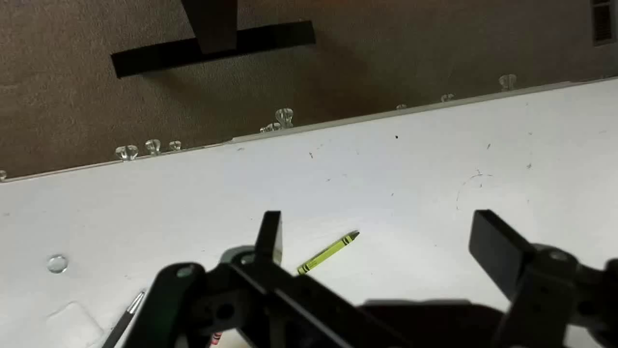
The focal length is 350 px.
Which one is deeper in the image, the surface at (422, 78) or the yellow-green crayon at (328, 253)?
the surface at (422, 78)
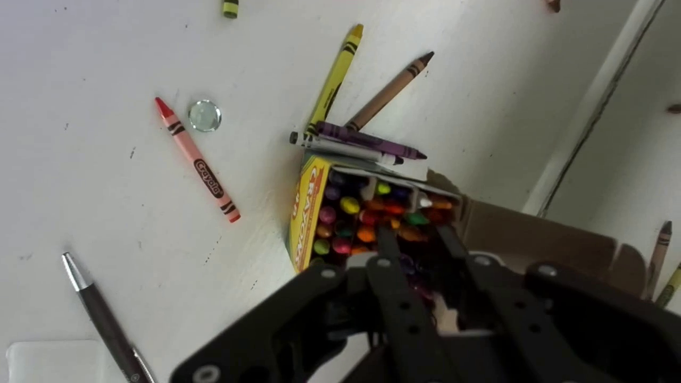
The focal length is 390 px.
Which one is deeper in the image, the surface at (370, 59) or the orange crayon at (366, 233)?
the surface at (370, 59)
